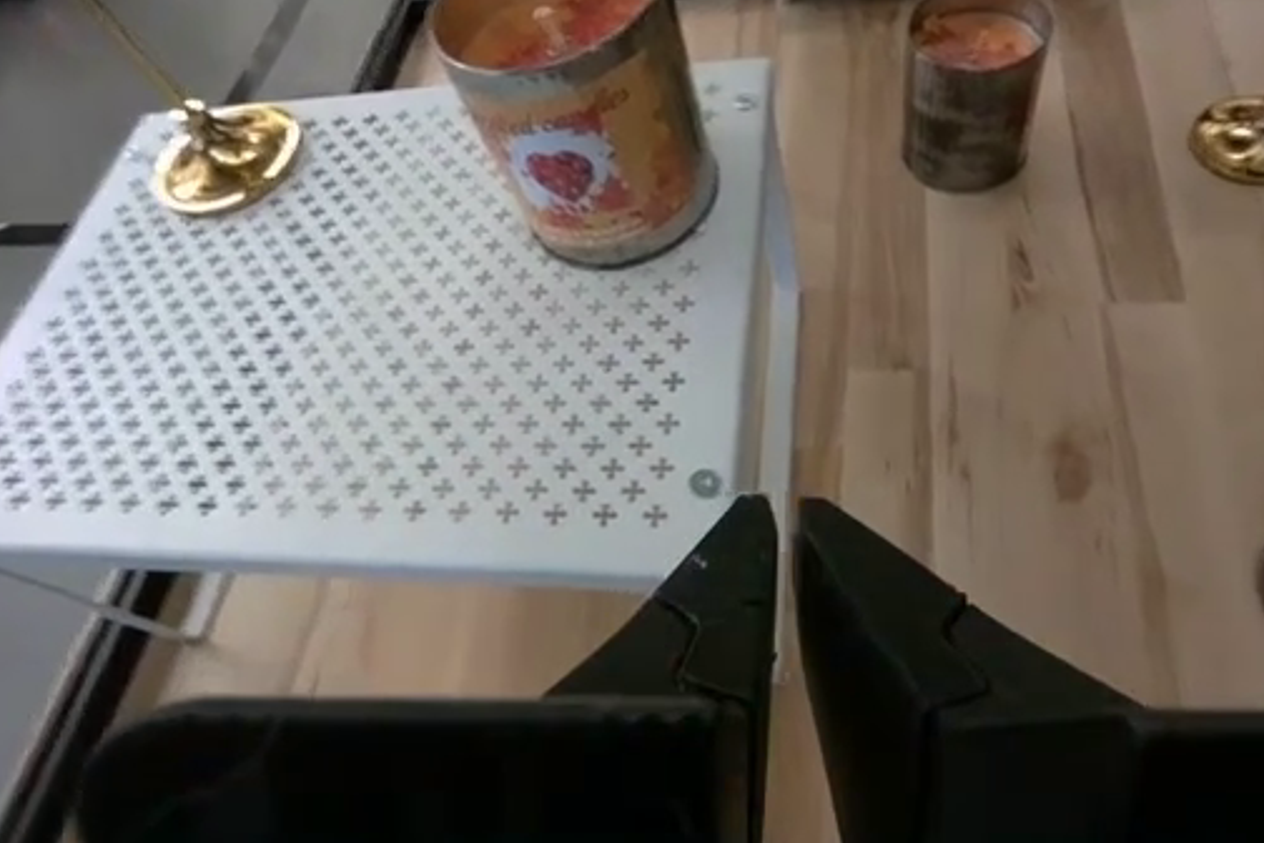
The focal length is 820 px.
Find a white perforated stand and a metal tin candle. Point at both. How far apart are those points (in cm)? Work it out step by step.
White perforated stand: pixel (317, 387), depth: about 29.8 cm
Metal tin candle: pixel (558, 33), depth: about 26.4 cm
Offset in the image plane: about 14.9 cm
Depth offset = 29.8 - 26.4 = 3.4 cm
Straight-line distance = sqrt(offset in the image plane^2 + depth offset^2) = sqrt(14.9^2 + 3.4^2) = 15.3 cm
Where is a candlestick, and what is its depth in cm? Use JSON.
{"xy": [1260, 134], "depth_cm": 46.7}
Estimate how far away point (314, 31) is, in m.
2.21
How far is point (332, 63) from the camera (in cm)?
212.5
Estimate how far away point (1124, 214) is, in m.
0.47
